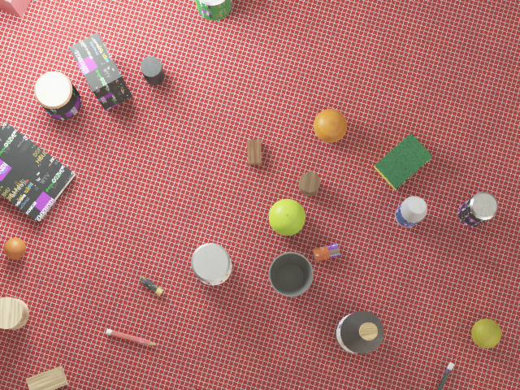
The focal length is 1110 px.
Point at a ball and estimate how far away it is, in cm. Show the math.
Position in the image: (15, 249)
Opposite edges: (15, 238), (15, 259)
Size in pixels = 259 - 238 = 21 px
Real size ≈ 4.1 cm
Depth = focal length · real size / size in pixels = 1110 · 4.1 / 21 = 216.7 cm
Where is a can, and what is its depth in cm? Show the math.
Position in the image: (57, 95)
Opposite edges: (44, 107), (71, 83)
Size in pixels = √((71 - 44)² + (107 - 83)²) = 36 px
Real size ≈ 7.0 cm
Depth = focal length · real size / size in pixels = 1110 · 7.0 / 36 = 215.8 cm
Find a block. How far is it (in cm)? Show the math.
Position in the image: (254, 152)
Opposite edges: (254, 140), (254, 164)
Size in pixels = 164 - 140 = 24 px
Real size ≈ 4.9 cm
Depth = focal length · real size / size in pixels = 1110 · 4.9 / 24 = 226.6 cm
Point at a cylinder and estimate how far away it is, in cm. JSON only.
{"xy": [152, 71], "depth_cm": 216.2}
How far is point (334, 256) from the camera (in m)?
2.16
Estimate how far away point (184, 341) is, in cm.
216.2
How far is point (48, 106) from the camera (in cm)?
211.4
